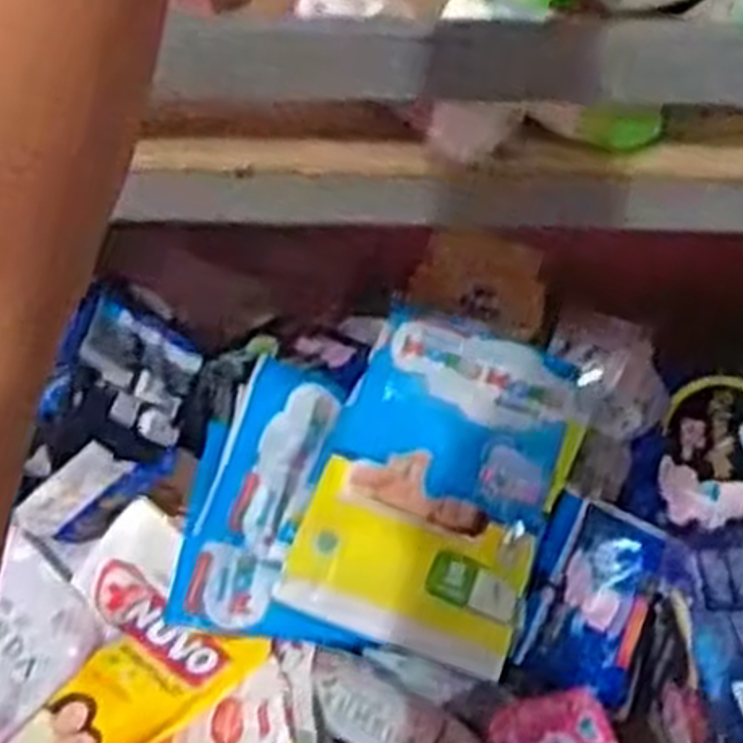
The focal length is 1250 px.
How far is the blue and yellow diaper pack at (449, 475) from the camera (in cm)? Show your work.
Edges: (486, 329), (378, 643)
Physical size: about 20.6 cm
Size in pixels = sqrt((486 - 378)^2 + (643 - 329)^2) = 332 px
Depth = focal length * physical size / size in pixels = 1250 * 20.6 / 332 = 77.6 cm
